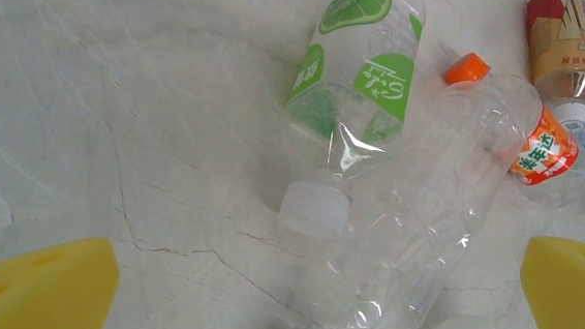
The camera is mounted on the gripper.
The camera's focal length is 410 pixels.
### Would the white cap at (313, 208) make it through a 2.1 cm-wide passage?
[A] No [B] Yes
[A]

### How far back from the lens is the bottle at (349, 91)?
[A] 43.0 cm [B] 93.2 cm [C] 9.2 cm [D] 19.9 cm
[D]

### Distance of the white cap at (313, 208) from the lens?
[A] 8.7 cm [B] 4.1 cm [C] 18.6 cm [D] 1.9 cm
[C]

